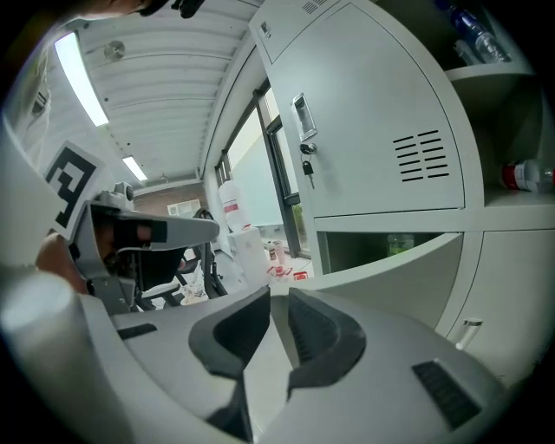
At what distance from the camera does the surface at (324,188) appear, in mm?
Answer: 243 mm
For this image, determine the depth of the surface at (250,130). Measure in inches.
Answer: 69.9 in
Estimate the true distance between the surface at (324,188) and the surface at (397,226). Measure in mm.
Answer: 143 mm
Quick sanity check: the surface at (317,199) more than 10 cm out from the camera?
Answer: Yes
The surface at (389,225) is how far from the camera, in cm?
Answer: 16.5 cm
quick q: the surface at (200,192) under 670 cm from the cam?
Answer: Yes
